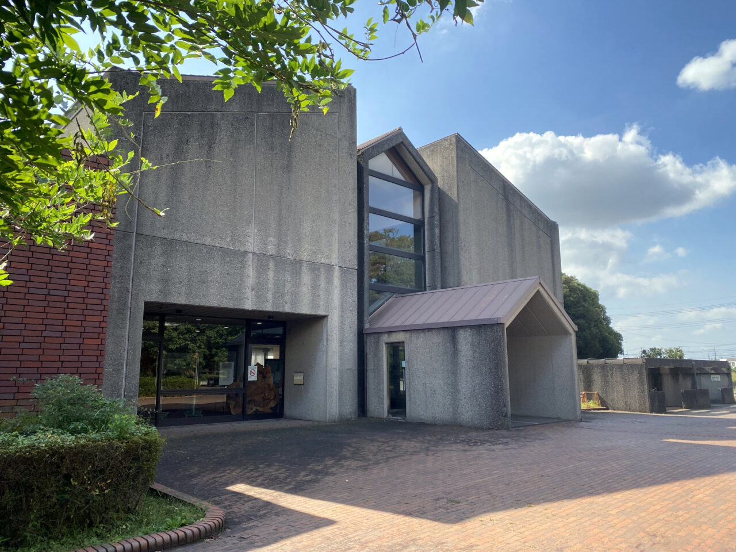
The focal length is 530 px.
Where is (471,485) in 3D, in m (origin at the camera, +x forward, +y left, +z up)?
(6.88, -1.33, -2.70)

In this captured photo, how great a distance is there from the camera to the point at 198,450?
31.6ft

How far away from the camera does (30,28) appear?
3027 mm

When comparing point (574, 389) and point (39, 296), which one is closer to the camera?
point (39, 296)

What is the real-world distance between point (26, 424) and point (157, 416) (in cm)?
797

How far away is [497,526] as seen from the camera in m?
5.16

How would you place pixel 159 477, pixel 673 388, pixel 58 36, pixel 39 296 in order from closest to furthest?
1. pixel 58 36
2. pixel 159 477
3. pixel 39 296
4. pixel 673 388

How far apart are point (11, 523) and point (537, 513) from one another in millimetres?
4854

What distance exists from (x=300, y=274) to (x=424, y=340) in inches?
142

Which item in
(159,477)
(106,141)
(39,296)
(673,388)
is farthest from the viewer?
(673,388)

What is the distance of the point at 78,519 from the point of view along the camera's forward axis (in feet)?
15.4

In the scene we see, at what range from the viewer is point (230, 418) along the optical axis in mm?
14148

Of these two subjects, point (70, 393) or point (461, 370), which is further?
point (461, 370)

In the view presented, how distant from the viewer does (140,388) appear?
12.5 metres

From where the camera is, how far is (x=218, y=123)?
42.0 feet

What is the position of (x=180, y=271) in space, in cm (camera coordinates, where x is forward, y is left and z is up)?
(1160, 406, 9)

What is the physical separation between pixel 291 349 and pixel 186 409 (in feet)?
10.7

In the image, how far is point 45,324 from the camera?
30.0 ft

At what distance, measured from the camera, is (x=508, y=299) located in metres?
13.0

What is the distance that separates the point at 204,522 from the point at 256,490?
1.82m

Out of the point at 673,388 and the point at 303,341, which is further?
the point at 673,388

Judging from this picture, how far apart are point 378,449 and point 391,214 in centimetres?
931

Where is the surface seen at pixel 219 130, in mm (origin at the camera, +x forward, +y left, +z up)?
(12812, 3550, 3495)
